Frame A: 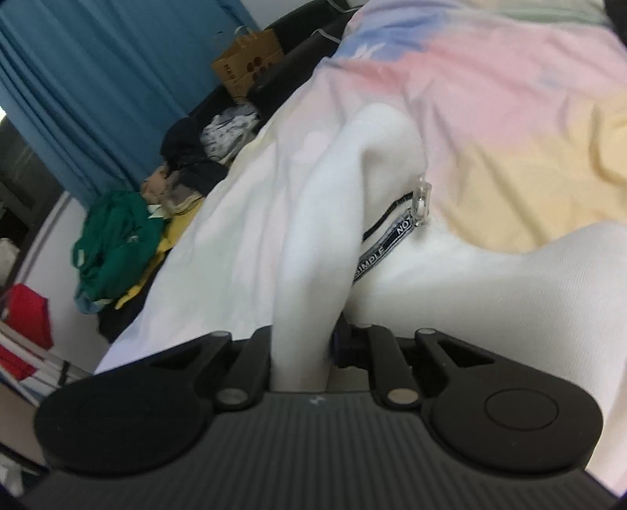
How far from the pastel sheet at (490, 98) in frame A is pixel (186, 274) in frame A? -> Approximately 15.4 inches
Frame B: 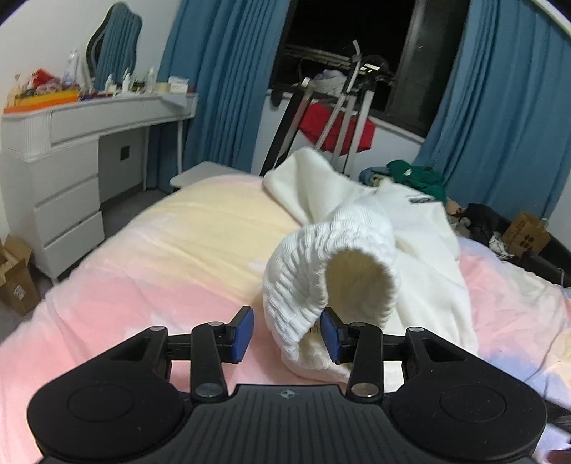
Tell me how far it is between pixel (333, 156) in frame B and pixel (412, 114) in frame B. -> Approximately 37.4 inches
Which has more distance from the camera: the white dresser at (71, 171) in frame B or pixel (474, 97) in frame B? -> Pixel (474, 97) in frame B
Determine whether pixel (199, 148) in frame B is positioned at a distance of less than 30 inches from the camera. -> No
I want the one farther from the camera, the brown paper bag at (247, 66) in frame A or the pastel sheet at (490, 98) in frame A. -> The brown paper bag
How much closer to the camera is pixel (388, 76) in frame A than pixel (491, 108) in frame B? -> 37.0 inches
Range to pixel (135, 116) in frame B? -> Approximately 44.9 inches
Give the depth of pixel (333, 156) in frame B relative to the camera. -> Approximately 54.9 inches
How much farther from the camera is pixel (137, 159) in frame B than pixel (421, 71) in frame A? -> 60.7 inches
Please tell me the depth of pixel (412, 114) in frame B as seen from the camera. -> Approximately 68.2 inches
